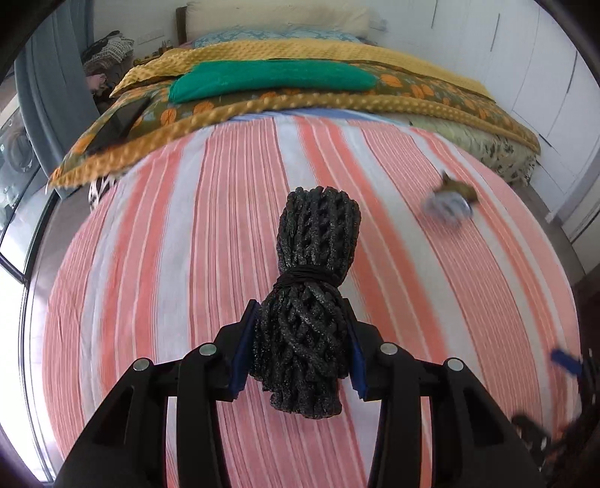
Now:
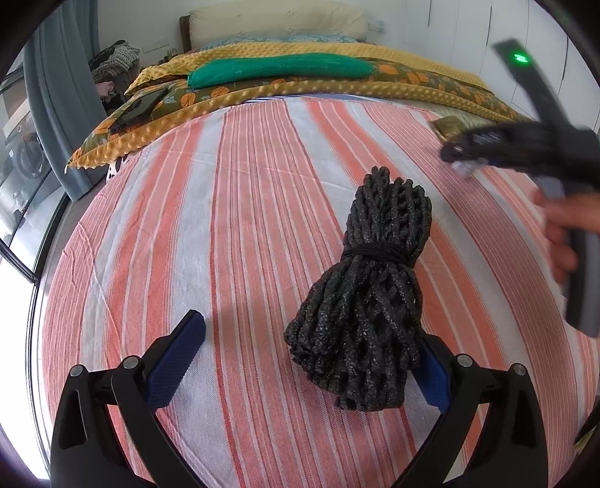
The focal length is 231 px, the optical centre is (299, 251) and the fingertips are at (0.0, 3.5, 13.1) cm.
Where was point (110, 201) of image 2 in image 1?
[87, 252]
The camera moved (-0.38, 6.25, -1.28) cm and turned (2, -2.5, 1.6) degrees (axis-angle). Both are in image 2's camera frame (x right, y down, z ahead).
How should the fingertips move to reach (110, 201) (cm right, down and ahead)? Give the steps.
In image 1: (87, 252)
Lens distortion: too large to triangulate
Depth by eye ≈ 17.0 cm
Right of the camera ≈ -19.0 cm
Down from the camera ≈ -5.0 cm
Offset = (right, down, depth) - fingertips = (-19.0, -5.0, 17.0) - (0.0, 3.5, 13.1) = (-19.0, -8.5, 3.9) cm
Between the fingers? no
